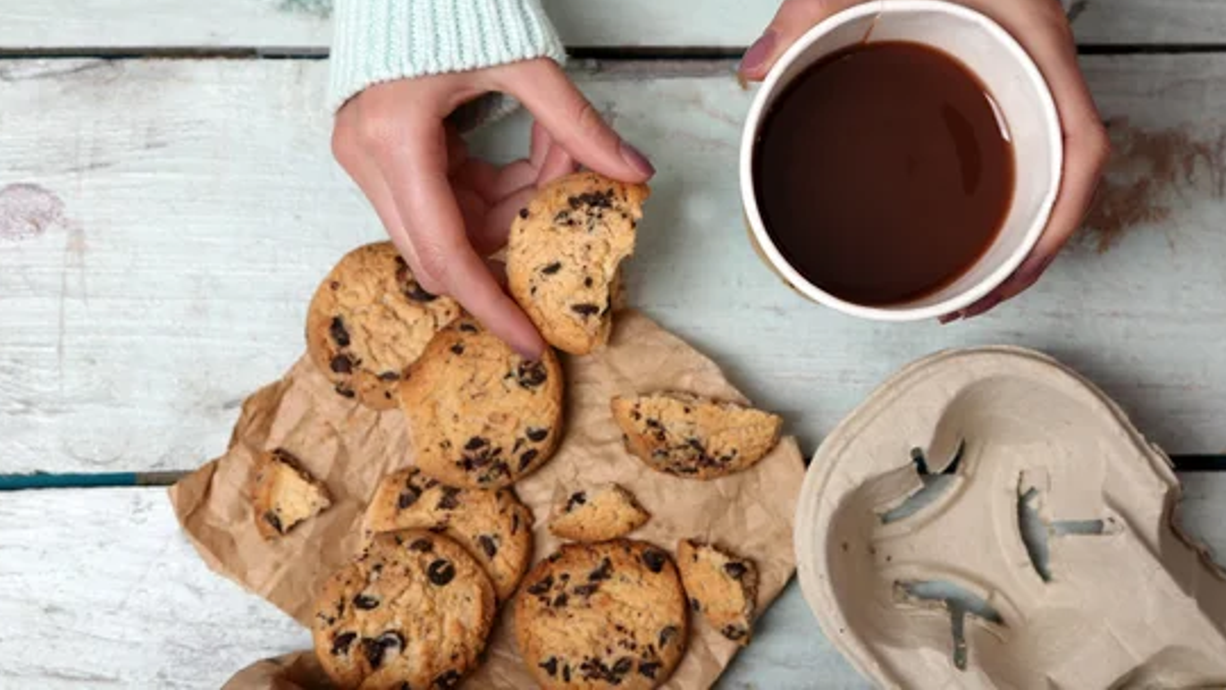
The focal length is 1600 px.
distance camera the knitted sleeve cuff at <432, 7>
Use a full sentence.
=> From the viewpoint of this photo, the knitted sleeve cuff at <432, 7> is 48.2 cm away.
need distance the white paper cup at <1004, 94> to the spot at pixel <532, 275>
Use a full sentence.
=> Going straight from the white paper cup at <1004, 94> to the spot at pixel <532, 275> covers 15.3 cm.
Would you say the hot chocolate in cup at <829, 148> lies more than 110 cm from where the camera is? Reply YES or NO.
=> NO
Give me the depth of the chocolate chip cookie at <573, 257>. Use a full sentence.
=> The distance between the lens and the chocolate chip cookie at <573, 257> is 49.2 cm.
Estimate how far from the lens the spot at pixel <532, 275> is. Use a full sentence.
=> The depth at the spot at pixel <532, 275> is 49.6 cm.
